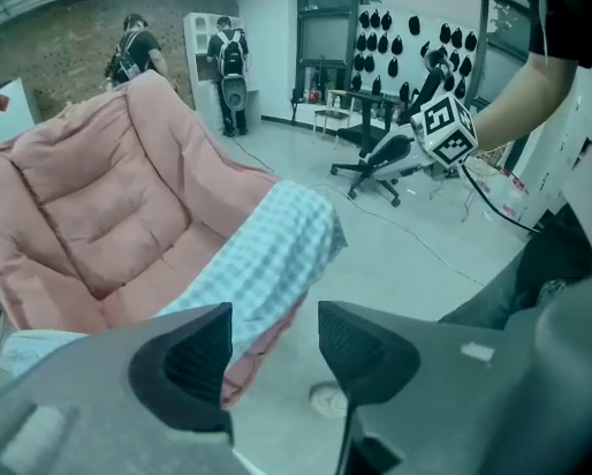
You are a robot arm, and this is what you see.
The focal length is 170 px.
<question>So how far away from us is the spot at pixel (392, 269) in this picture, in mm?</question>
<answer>973 millimetres.</answer>
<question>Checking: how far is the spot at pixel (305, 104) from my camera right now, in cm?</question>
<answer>236.8 centimetres.</answer>
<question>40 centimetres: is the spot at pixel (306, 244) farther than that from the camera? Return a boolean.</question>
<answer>False</answer>
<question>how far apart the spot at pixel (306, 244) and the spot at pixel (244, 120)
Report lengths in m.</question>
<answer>2.709 metres.</answer>
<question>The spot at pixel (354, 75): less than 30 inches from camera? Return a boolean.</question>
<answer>False</answer>
